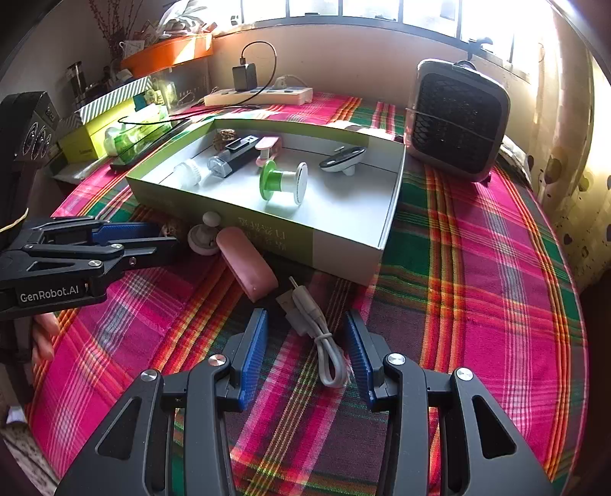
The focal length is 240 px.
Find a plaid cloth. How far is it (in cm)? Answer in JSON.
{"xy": [472, 286], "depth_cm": 13.7}
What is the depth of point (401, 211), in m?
0.185
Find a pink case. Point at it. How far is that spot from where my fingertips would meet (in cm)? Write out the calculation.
Where the fingertips would meet: at (305, 320), depth ~ 12.9 cm
Pink case: at (247, 264), depth ~ 12.7 cm
Ahead = object depth - fingertip depth = 12.7 - 12.9 = -0.2 cm
Right of the fingertips ~ -3.2 cm
Down from the fingertips ~ -3.2 cm
Total distance = sqrt(ahead**2 + right**2 + down**2) = sqrt((-0.2)**2 + (-3.2)**2 + (-3.2)**2) = 4.5 cm
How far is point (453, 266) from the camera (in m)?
0.149
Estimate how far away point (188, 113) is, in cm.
42.5
